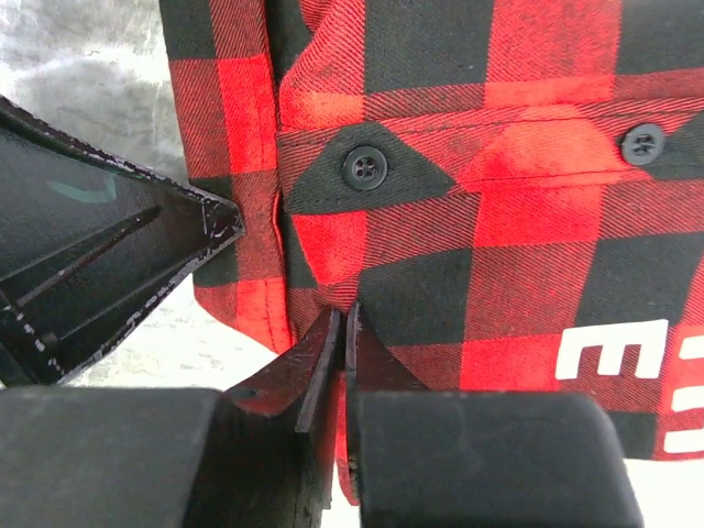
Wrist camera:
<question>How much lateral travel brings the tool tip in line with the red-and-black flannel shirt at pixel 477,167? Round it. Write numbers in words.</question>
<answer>Right by four centimetres.</answer>
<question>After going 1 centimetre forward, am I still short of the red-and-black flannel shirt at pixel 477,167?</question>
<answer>Yes.</answer>
